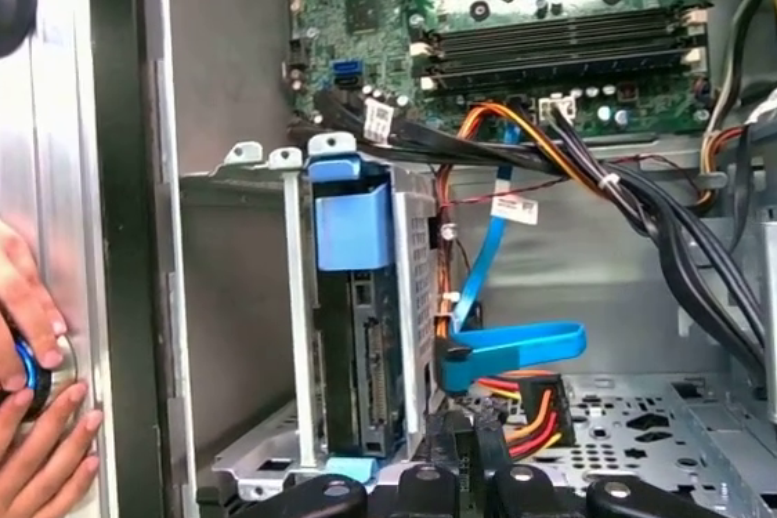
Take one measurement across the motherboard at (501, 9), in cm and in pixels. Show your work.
Actual size ≈ 24.0 cm
Edge pixels: (291, 9), (705, 9)
Apparent size = 705 - 291 = 414 px
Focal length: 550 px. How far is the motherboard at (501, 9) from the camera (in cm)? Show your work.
Depth = focal length · actual size / apparent size = 550 · 24.0 / 414 = 31.9 cm
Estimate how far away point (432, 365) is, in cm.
23.2
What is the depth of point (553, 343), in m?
0.20
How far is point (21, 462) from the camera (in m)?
0.36
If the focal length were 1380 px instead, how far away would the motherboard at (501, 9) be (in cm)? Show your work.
Depth = focal length · actual size / apparent size = 1380 · 24.0 / 414 = 80.0 cm
